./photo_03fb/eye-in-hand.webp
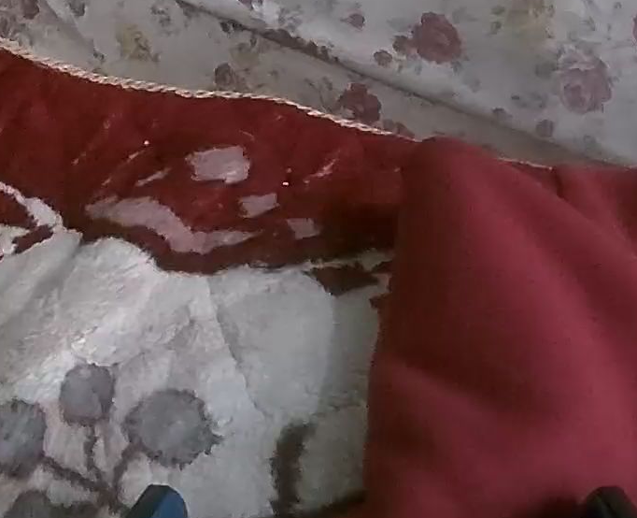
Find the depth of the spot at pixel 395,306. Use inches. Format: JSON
{"answer_in": 6.0}

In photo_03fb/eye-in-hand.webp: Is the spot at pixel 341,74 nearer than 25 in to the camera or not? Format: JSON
{"answer": true}

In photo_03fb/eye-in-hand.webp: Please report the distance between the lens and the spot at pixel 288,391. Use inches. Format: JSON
{"answer_in": 6.3}

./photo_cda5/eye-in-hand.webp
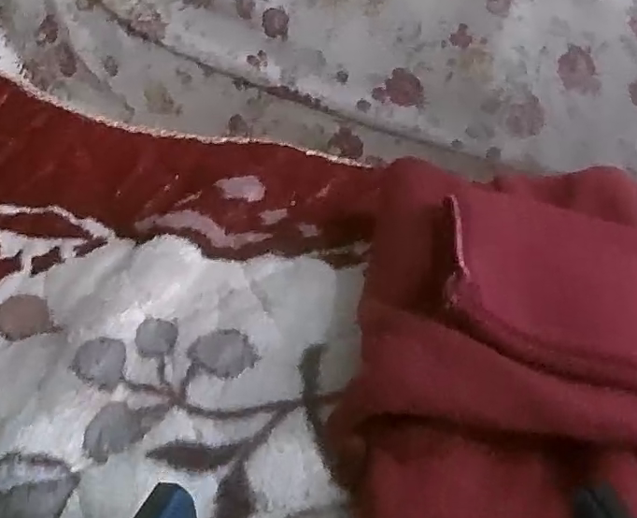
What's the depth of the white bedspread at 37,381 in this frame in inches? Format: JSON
{"answer_in": 8.2}

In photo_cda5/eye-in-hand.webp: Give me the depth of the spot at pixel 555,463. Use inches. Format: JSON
{"answer_in": 5.9}

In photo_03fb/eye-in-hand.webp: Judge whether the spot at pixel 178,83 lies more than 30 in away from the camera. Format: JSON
{"answer": false}

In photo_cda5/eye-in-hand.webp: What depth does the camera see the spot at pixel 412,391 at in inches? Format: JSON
{"answer_in": 6.4}

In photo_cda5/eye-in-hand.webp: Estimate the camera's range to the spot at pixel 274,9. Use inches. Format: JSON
{"answer_in": 14.1}

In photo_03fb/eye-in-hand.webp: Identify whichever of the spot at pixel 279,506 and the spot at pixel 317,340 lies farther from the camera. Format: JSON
{"answer": "spot at pixel 317,340"}

